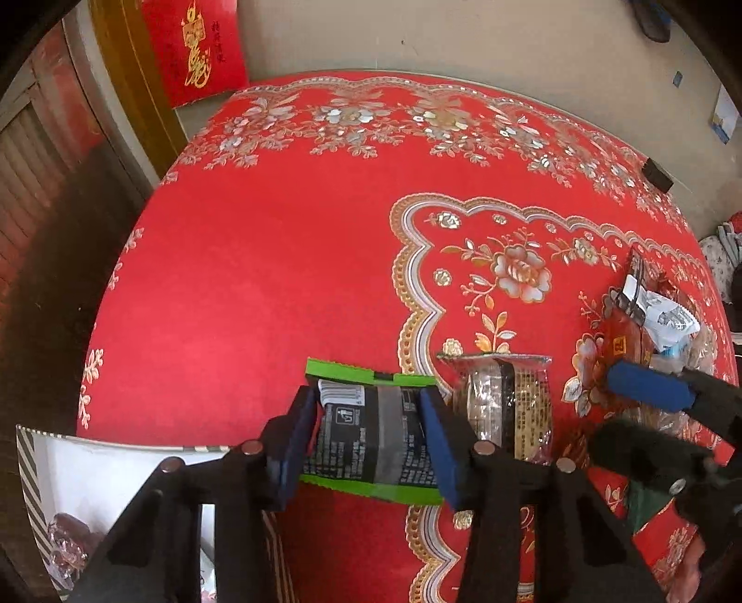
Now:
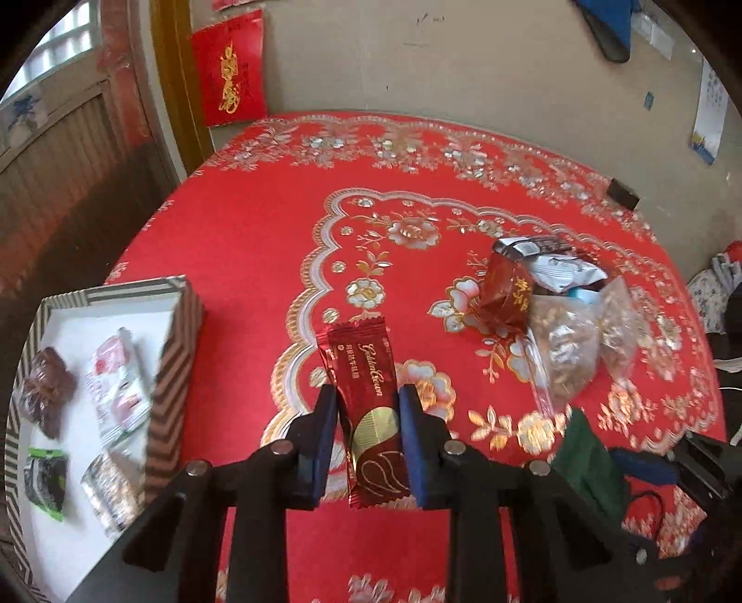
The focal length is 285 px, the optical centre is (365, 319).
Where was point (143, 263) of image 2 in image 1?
[125, 354]
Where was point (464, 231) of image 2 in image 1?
[567, 260]
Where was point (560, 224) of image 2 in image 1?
[631, 230]
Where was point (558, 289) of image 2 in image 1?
[661, 348]
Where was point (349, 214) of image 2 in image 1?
[435, 245]
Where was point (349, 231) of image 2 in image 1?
[447, 277]
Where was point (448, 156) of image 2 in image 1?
[504, 135]
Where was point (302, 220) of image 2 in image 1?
[367, 258]
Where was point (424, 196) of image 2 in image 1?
[512, 206]
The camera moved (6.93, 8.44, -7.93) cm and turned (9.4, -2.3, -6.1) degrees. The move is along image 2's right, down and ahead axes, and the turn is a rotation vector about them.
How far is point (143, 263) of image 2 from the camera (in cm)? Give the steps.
Same point in image 1: (125, 354)
Lens distortion: too large to triangulate
Depth ≈ 21.7 cm
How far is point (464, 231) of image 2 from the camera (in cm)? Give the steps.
Same point in image 1: (567, 260)
Lens distortion: too large to triangulate
Depth ≈ 25.0 cm
